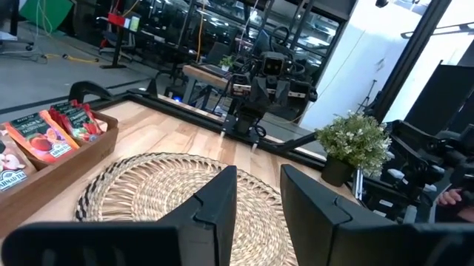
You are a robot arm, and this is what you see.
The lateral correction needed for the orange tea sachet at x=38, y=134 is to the left.
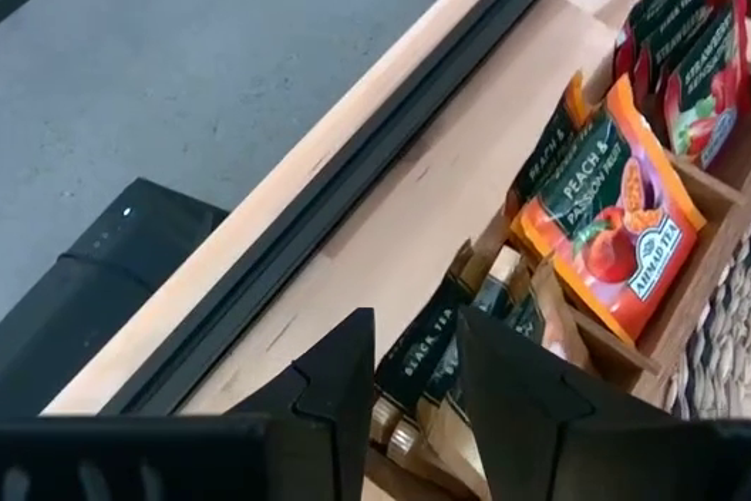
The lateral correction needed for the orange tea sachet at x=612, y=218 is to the right.
